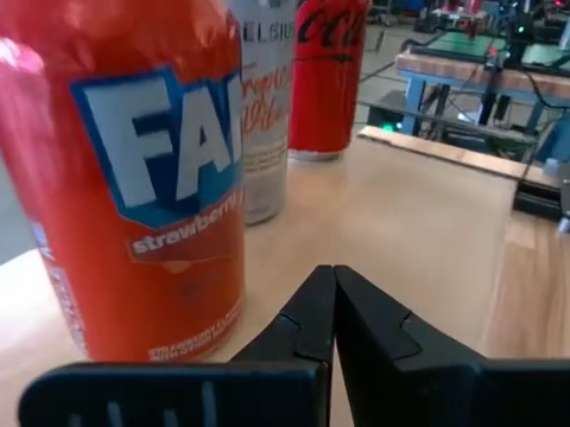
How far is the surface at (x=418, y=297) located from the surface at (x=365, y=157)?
14.9 centimeters
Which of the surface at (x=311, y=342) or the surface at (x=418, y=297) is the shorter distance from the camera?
the surface at (x=311, y=342)
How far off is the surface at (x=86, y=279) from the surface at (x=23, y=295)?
8.1 centimeters
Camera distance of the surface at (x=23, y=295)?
16.6 centimeters
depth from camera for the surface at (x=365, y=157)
29.8 centimeters
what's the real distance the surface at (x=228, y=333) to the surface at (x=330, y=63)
18.0 centimeters
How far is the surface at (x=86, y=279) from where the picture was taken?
10.9 centimeters
